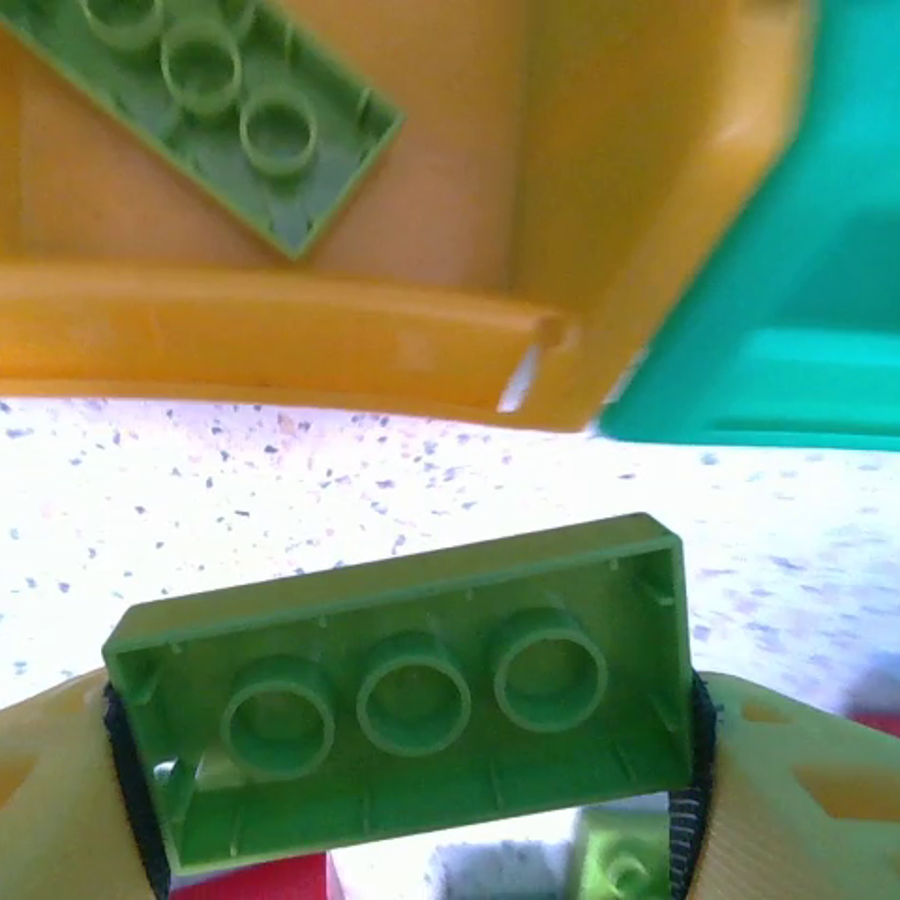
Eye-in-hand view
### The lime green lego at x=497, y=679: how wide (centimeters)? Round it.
Roughly 3 cm.

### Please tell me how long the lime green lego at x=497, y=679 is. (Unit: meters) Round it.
Roughly 0.06 m.

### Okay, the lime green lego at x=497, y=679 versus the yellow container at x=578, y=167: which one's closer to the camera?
The lime green lego.

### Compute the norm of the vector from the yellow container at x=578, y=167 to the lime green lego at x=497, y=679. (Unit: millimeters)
Roughly 84 mm.

